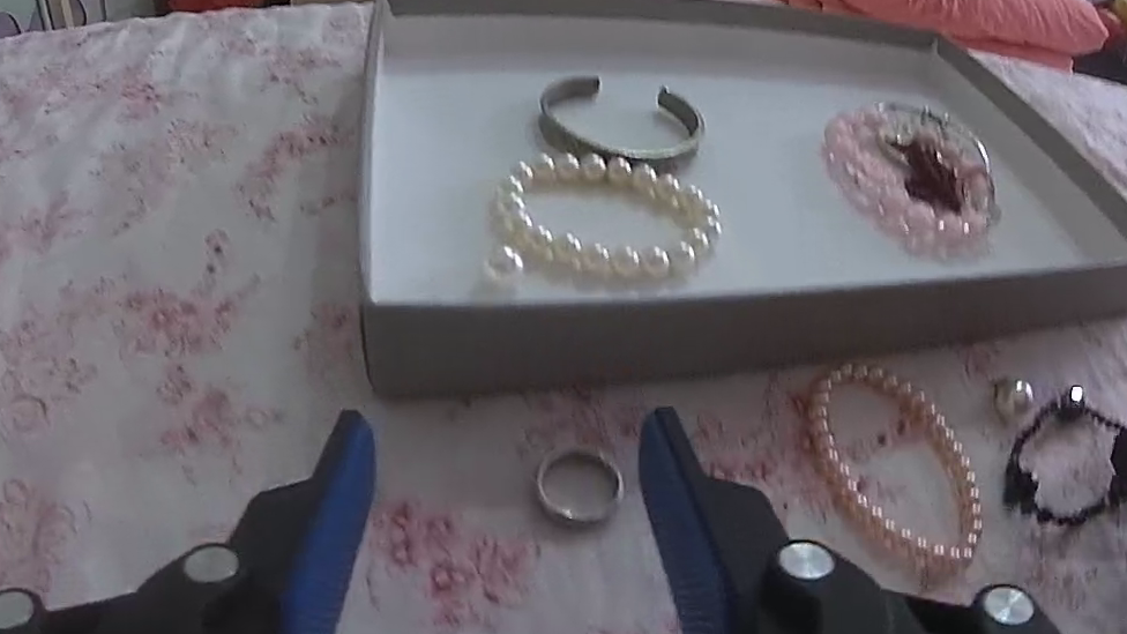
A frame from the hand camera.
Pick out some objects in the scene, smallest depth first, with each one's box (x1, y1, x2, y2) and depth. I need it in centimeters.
1. pink pearl bracelet: [805, 364, 983, 568]; 18.7 cm
2. white pearl bracelet: [485, 154, 722, 283]; 22.4 cm
3. silver ring: [538, 76, 704, 172]; 27.0 cm
4. pink pearl bracelet: [823, 104, 998, 258]; 27.4 cm

